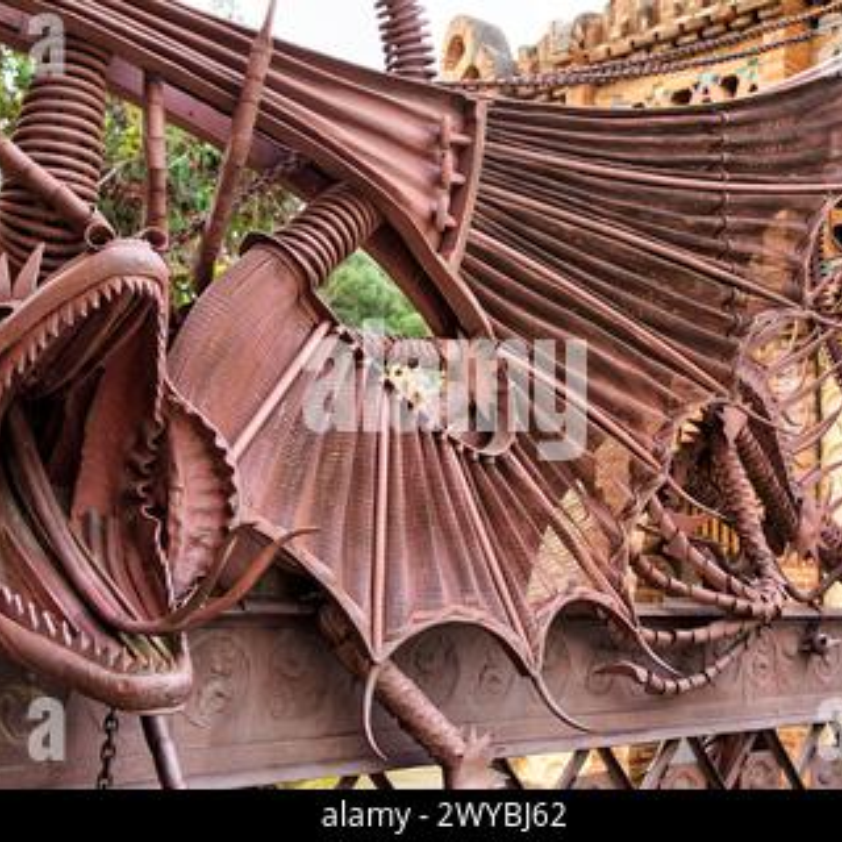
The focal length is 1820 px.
What's the z-distance of the coiled iron spiral near <59, 153> from the camera? Round it. -> roughly 3.2 m
What's the camera's distance to the open jaw? Round it. -> roughly 3.2 m
How far is pixel <388, 532> from where the picture was taken? Round it. -> roughly 3.6 m
Pixel <788, 256> closer than pixel <159, 406>? Answer yes or no. -> no
How far away does pixel <280, 324> sit from the point where this was shot? Round it. -> roughly 3.5 m
From pixel <388, 532>, how far is the coiled iron spiral near <59, 153>? Round it. -> roughly 1.0 m
Work out how far pixel <280, 324> is from the open jaw near <80, 485>. Round it. -> roughly 0.5 m
